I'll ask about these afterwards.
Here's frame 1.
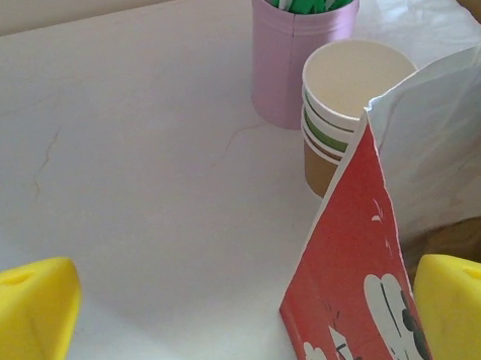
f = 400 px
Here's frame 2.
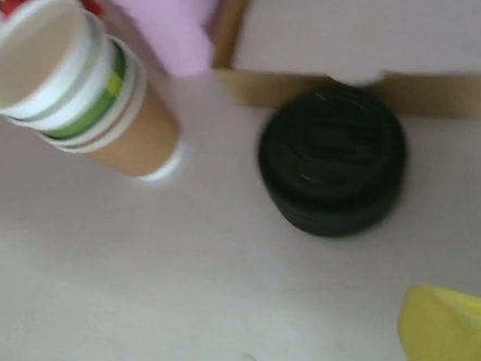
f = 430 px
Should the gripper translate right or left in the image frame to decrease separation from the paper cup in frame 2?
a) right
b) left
b) left
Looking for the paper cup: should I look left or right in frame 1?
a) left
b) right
b) right
